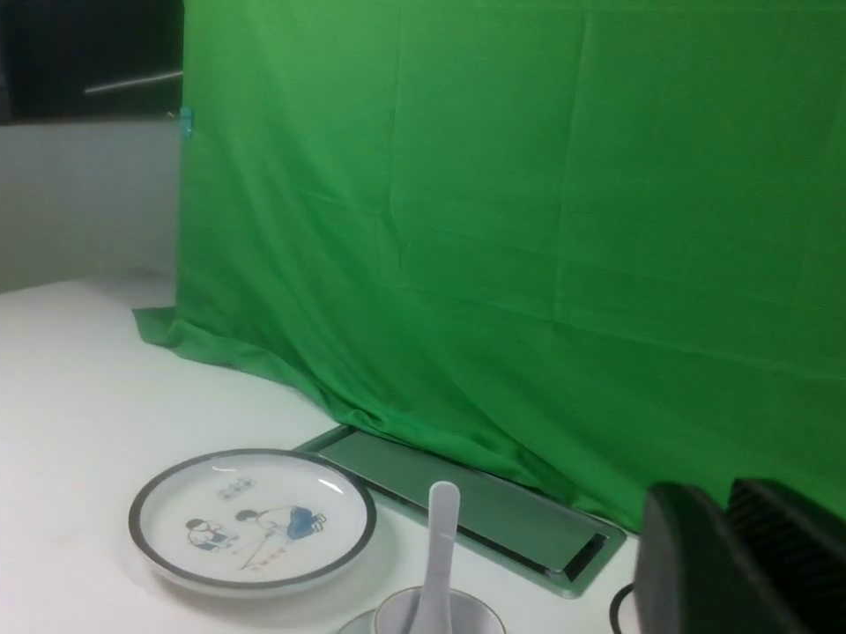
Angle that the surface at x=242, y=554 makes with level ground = 1°
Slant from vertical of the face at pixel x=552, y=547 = 90°
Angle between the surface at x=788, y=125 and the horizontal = 89°
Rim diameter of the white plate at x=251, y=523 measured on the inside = 7.0 inches
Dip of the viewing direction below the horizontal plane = 19°
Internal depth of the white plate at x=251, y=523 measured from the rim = 0.7 inches
